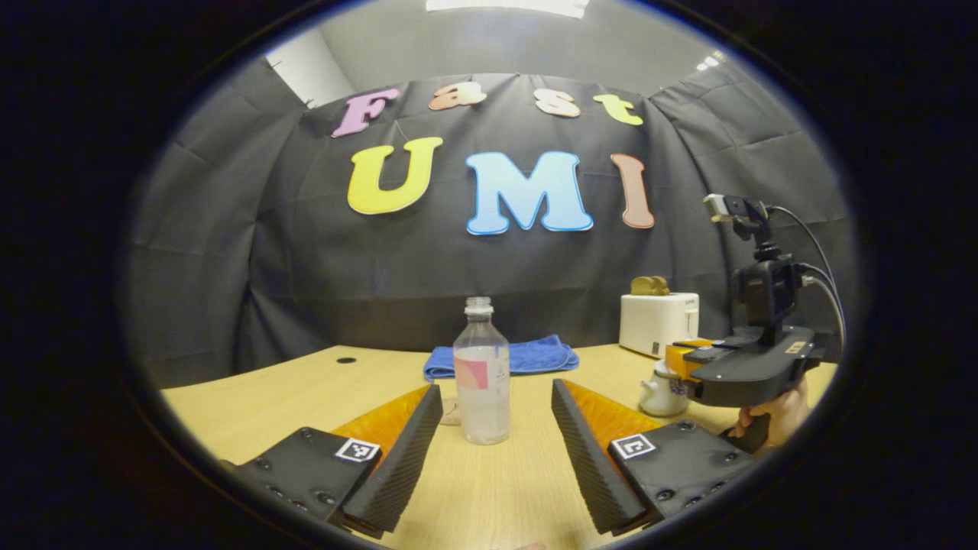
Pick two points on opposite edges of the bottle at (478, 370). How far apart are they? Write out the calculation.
Real size ≈ 5.9 cm
Opposite edges: (455, 371), (509, 370)
Size in pixels = sqrt((509 - 455)^2 + (371 - 370)^2) = 54 px
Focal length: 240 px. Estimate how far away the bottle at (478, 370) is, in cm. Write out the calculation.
Distance = focal length * real size / size in pixels = 240 * 5.9 / 54 = 26.2 cm
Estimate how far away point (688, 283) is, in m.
0.68
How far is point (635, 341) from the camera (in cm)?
56.0
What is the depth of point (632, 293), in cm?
62.0
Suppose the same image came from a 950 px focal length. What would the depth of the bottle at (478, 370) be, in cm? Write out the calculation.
Distance = focal length * real size / size in pixels = 950 * 5.9 / 54 = 103.8 cm
